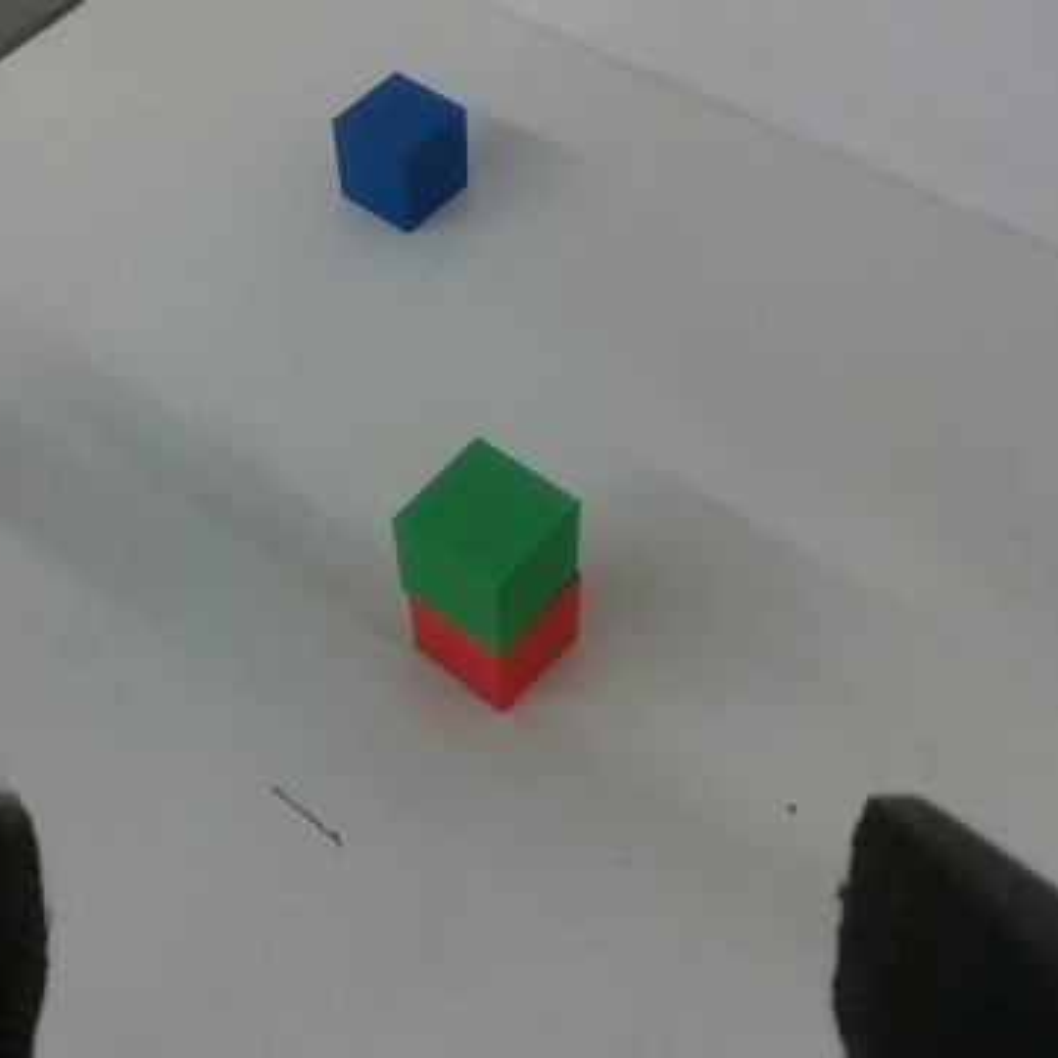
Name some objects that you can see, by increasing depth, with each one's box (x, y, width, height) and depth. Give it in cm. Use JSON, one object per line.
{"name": "green cube", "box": [394, 438, 188, 214], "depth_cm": 47.1}
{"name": "red cube", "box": [409, 573, 173, 138], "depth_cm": 51.7}
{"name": "blue cube", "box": [332, 73, 135, 159], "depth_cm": 67.2}

